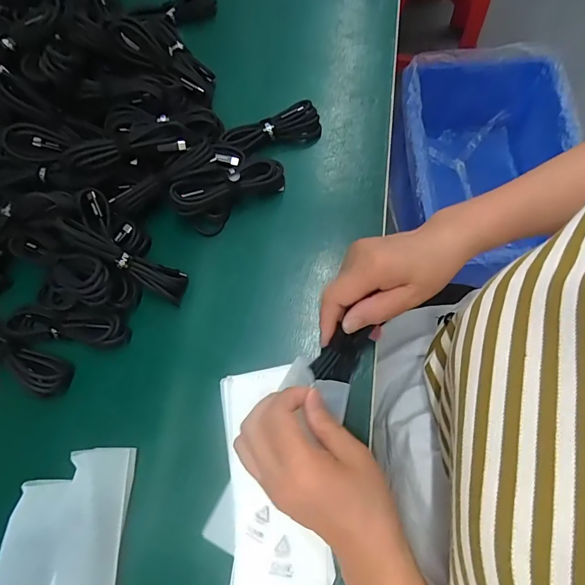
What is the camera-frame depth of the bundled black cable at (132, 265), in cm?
34.9
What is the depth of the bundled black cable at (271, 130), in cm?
41.4
